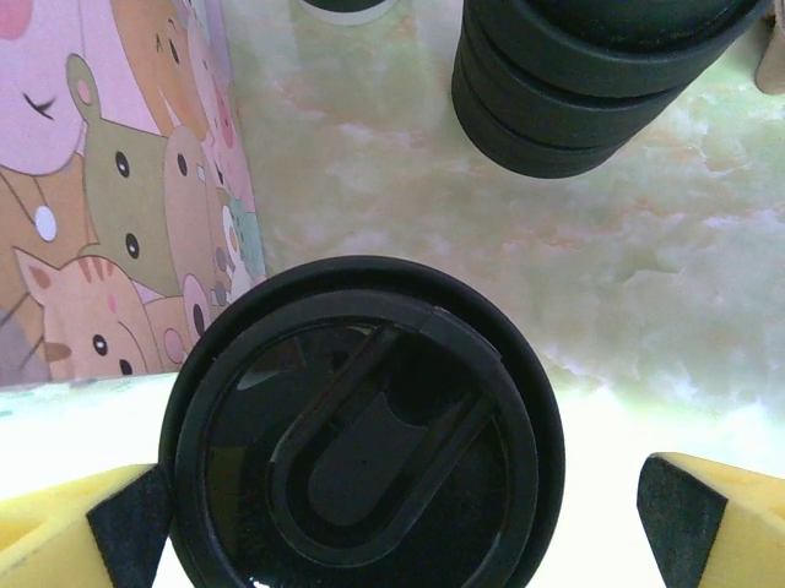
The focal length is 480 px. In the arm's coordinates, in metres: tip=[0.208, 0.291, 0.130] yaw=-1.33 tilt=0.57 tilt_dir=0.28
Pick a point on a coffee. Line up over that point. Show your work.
Coffee: at (361, 447)
Where the gripper would land: (404, 481)
Gap right in the picture ≈ -0.009 m
Gap up in the picture ≈ 0.006 m
Picture right, in the arm's axes = (cos(yaw), sin(yaw)) = (cos(-1.33), sin(-1.33)) = (0.238, -0.971)
Picture up, in the arm's axes = (-sin(yaw), cos(yaw)) = (0.971, 0.238)
Move = gap right × picture right + gap up × picture up = -0.009 × (0.238, -0.971) + 0.006 × (0.971, 0.238) = (0.004, 0.010) m
New position = tip + move = (0.208, 0.291) + (0.004, 0.010) = (0.212, 0.301) m
Distance to move = √(0.004² + 0.010²) = 0.011 m
Already lined up (within 0.02 m)? 0.011 < 0.02, so yes
